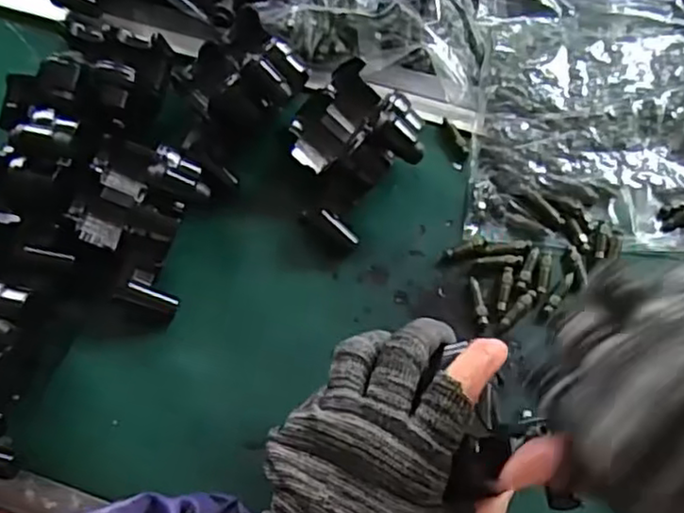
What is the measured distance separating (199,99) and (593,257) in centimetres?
25.4

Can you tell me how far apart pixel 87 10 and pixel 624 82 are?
0.361 meters

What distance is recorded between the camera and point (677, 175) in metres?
0.380

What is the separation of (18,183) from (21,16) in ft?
0.570

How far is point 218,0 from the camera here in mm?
457

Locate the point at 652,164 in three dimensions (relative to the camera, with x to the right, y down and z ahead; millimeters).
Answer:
(184, -54, 383)

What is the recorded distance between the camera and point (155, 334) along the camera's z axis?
14.89 inches

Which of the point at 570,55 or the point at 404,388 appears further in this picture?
the point at 570,55

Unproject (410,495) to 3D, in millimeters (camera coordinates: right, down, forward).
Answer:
(27, 92, 255)

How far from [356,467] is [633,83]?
297 millimetres

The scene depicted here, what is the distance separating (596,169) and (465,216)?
0.267 feet

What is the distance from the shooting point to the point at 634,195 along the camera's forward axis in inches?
15.27

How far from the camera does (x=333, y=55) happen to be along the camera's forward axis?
1.440ft

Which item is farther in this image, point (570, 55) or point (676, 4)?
point (676, 4)

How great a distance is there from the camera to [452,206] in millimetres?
400

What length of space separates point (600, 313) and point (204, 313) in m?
0.232

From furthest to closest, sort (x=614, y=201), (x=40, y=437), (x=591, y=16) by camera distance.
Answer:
(x=591, y=16) → (x=614, y=201) → (x=40, y=437)

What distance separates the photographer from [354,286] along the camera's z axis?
384 millimetres

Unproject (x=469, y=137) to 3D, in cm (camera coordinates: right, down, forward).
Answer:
(8.1, -7.5, 41.5)

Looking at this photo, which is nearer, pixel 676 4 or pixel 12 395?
pixel 12 395

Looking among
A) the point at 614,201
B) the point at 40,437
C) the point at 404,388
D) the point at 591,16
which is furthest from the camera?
the point at 591,16

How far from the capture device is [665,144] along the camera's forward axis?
38.8 centimetres

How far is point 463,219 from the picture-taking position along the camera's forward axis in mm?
395
